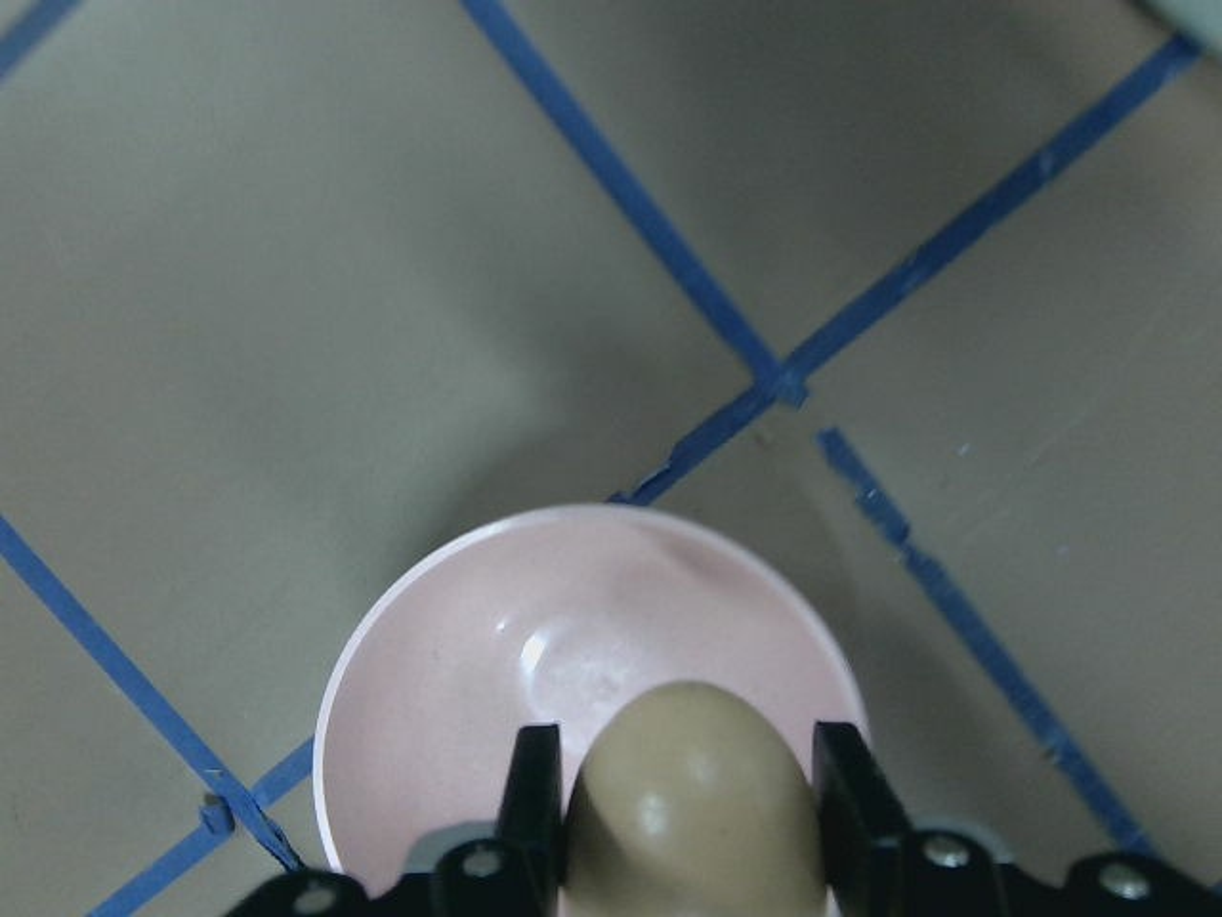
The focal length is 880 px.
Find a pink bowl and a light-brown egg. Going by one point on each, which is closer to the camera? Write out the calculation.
Pink bowl: pixel (548, 616), depth ≈ 30.3 cm
Light-brown egg: pixel (694, 822), depth ≈ 13.3 cm
Depths: 13.3 < 30.3
Answer: light-brown egg
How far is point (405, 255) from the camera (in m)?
0.306
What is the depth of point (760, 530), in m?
0.312
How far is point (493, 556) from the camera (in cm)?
27.6
